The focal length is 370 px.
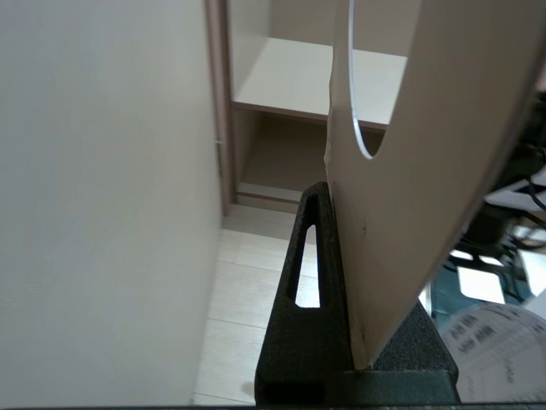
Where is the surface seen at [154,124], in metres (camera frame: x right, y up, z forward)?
(-0.204, 0.139, 0.664)

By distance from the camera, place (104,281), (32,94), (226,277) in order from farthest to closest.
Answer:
(226,277) → (104,281) → (32,94)

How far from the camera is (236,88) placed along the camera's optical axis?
42.19 inches

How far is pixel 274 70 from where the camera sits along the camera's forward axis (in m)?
1.25

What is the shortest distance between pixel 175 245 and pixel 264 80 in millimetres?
643

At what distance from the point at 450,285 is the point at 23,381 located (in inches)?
20.96

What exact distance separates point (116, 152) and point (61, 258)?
0.17m

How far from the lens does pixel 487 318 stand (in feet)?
0.97

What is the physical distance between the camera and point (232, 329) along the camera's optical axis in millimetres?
1032

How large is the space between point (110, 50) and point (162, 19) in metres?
0.19

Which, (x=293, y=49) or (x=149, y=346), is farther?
(x=293, y=49)

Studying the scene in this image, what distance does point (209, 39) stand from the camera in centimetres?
93.3

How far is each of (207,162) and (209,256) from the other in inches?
10.63

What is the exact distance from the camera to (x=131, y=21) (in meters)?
0.55

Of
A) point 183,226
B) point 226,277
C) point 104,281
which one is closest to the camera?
point 104,281

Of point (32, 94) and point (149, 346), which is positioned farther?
point (149, 346)

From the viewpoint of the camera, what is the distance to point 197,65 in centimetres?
86.9

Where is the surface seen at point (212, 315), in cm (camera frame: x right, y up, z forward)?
(-16.7, -31.2, 105.8)

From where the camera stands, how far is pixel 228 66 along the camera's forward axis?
99.9 centimetres

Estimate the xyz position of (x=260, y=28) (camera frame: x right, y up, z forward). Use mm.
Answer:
(-40, 595, 1273)

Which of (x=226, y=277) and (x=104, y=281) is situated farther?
(x=226, y=277)

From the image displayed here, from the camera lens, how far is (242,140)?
1.23 metres

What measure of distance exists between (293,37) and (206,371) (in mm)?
1190
